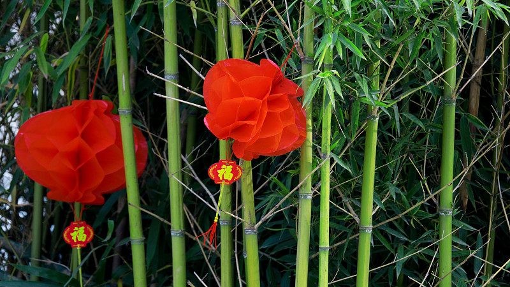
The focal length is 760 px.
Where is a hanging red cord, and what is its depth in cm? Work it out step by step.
Pixel: (99, 63)
Edges: (90, 99), (108, 25)
Apparent size = sqrt((108 - 90)^2 + (99 - 25)^2) = 76 px
Physical size: about 16.3 cm
Depth = focal length * physical size / apparent size = 760 * 16.3 / 76 = 163.0 cm
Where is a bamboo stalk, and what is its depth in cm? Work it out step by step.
Pixel: (36, 185)
Edges: (34, 280), (43, 14)
Apparent size = sqrt((43 - 34)^2 + (280 - 14)^2) = 266 px
Physical size: about 67.5 cm
Depth = focal length * physical size / apparent size = 760 * 67.5 / 266 = 192.9 cm
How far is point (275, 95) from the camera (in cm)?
128.0
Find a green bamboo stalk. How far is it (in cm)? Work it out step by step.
Pixel: (496, 154)
Edges: (489, 284), (508, 0)
Apparent size = sqrt((508 - 489)^2 + (284 - 0)^2) = 285 px
Physical size: about 62.7 cm
Depth = focal length * physical size / apparent size = 760 * 62.7 / 285 = 167.2 cm
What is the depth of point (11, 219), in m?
2.217
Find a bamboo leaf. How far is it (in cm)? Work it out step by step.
Pixel: (72, 54)
Edges: (57, 74), (88, 34)
Apparent size = sqrt((88 - 57)^2 + (74 - 34)^2) = 51 px
Physical size: about 11.2 cm
Depth = focal length * physical size / apparent size = 760 * 11.2 / 51 = 166.9 cm
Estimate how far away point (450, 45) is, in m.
1.462
